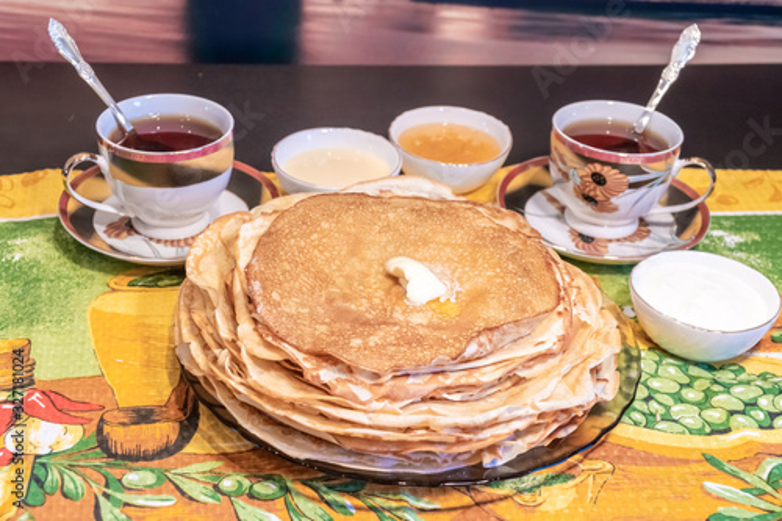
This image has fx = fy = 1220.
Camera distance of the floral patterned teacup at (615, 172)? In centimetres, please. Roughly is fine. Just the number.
80
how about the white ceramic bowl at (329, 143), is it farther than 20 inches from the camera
yes
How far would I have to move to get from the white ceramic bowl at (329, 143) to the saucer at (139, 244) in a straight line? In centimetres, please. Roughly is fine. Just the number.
17
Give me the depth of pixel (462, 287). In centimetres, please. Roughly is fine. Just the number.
67
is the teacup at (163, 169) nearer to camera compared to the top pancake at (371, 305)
no
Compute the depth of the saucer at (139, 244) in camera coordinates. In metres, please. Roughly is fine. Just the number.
0.78
